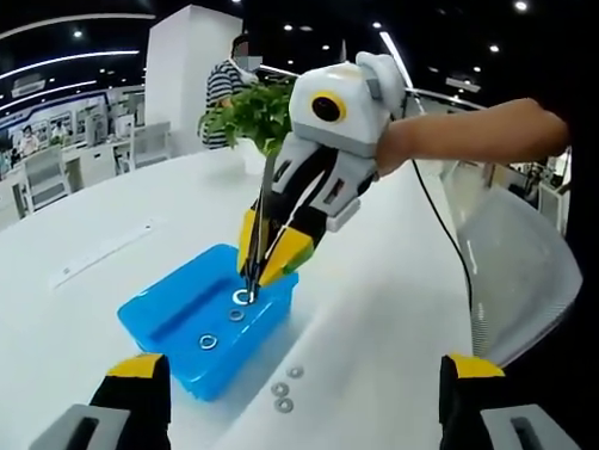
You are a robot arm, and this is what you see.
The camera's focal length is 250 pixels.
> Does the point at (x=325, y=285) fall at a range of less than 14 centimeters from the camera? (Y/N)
N
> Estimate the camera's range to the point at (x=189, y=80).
259.8 centimeters
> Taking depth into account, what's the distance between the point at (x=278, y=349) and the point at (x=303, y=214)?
14.8 centimeters
